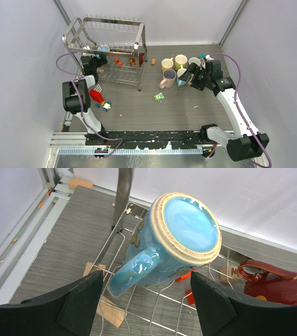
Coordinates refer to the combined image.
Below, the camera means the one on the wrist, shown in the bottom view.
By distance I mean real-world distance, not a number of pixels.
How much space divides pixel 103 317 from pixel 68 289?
160 mm

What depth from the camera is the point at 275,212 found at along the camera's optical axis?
37.5cm

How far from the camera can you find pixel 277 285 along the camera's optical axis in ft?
0.744

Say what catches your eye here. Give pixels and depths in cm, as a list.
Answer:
- glossy blue mug [175, 241]: 12.6 cm

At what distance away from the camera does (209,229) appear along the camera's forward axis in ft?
0.474

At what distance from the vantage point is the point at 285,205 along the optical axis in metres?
0.355

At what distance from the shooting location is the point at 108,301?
0.780 ft

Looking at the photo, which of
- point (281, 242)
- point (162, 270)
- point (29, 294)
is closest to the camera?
point (162, 270)

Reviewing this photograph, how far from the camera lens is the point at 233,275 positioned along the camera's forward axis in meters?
0.306

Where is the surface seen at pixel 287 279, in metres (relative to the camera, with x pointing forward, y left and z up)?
(0.223, -0.207, -0.039)

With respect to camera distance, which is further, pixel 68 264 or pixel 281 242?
pixel 281 242

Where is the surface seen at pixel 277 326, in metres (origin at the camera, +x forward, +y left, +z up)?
(0.050, -0.043, -0.025)

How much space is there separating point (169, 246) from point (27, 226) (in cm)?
28.0

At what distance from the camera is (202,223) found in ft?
0.478

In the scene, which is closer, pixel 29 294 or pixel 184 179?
pixel 29 294

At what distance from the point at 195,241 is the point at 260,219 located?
1.241 feet

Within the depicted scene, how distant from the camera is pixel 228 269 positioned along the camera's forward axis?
1.018 feet

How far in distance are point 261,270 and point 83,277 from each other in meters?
0.294
